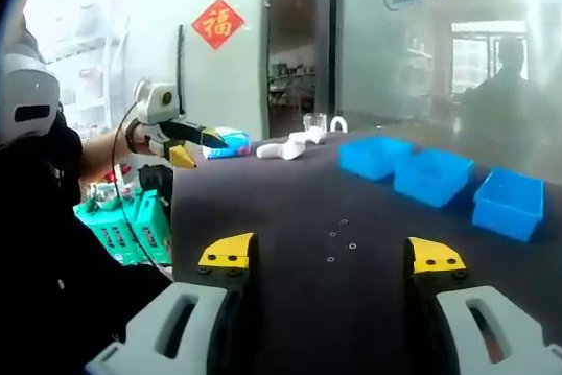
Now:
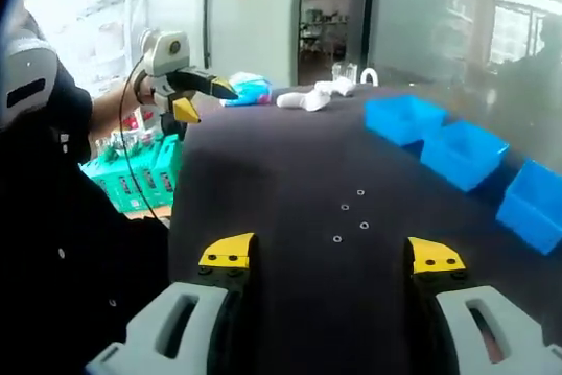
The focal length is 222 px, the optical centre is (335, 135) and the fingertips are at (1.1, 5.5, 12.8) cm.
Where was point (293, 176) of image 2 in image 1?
[281, 212]
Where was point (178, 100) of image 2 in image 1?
[173, 147]
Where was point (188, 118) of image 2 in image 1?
[184, 164]
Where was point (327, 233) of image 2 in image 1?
[320, 256]
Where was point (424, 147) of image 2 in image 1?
[396, 177]
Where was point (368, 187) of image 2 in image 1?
[350, 217]
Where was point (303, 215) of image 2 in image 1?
[296, 244]
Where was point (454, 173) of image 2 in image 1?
[426, 194]
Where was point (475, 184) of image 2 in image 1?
[447, 200]
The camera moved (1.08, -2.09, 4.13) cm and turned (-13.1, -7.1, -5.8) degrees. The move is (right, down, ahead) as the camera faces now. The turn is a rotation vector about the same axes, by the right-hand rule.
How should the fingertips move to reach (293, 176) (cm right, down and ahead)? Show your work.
Same point in image 1: (281, 212)
Lens distortion: too large to triangulate
Depth ≈ 31.7 cm
Right of the camera ≈ -6.3 cm
Down from the camera ≈ 6.0 cm
From the fingertips = (right, down, depth) − fingertips = (-6.3, 6.0, 31.7) − (1.1, 5.5, 12.8) = (-7.4, 0.5, 18.9) cm
Between the fingers? no
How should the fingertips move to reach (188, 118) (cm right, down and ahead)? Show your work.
Same point in image 1: (184, 164)
Lens distortion: too large to triangulate
Depth ≈ 23.9 cm
Right of the camera ≈ -19.0 cm
Down from the camera ≈ -2.2 cm
From the fingertips = (right, down, depth) − fingertips = (-19.0, -2.2, 23.9) − (1.1, 5.5, 12.8) = (-20.1, -7.7, 11.1) cm
Between the fingers? no
